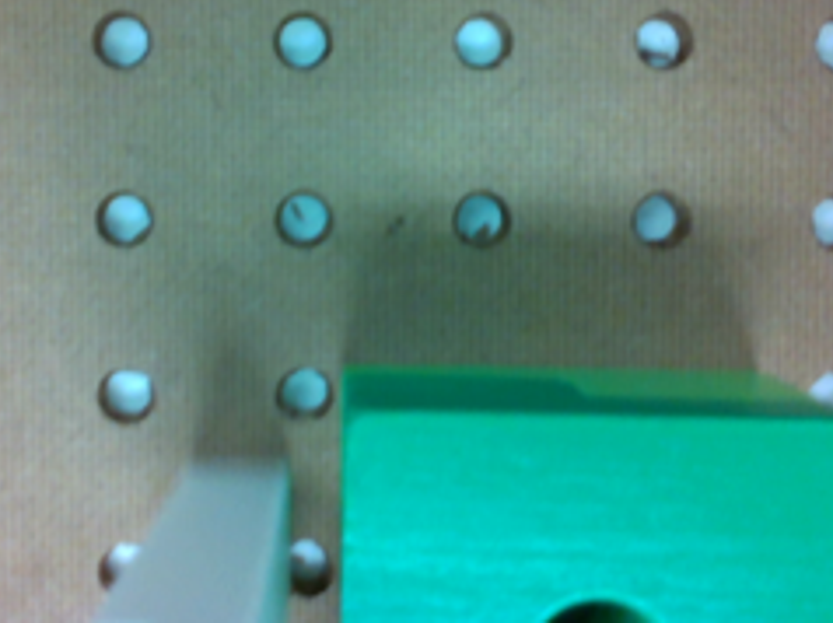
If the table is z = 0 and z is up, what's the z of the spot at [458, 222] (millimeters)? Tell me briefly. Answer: It's 0 millimetres up.
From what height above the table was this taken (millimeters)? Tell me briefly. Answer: It's 152 millimetres up.
